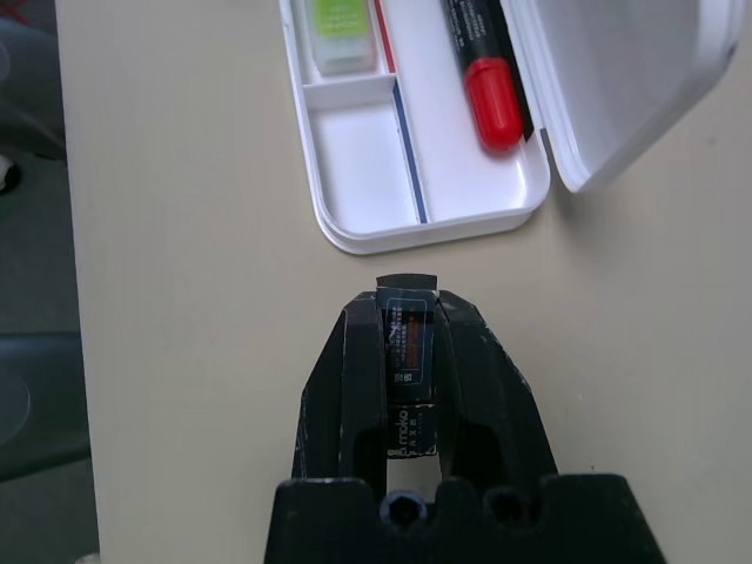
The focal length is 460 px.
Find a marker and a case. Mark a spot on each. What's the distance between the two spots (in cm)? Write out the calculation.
Marker: pixel (489, 87), depth ≈ 17.2 cm
Case: pixel (403, 176), depth ≈ 17.4 cm
Offset across the image ≈ 4.6 cm
Depth offset = 17.4 − 17.2 = 0.2 cm
Total distance = √(offset across the image² + depth offset²) = √(4.6² + 0.2²) = 4.6 cm
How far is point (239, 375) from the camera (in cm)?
16.0
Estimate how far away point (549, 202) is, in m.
0.183
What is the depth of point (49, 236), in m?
0.932
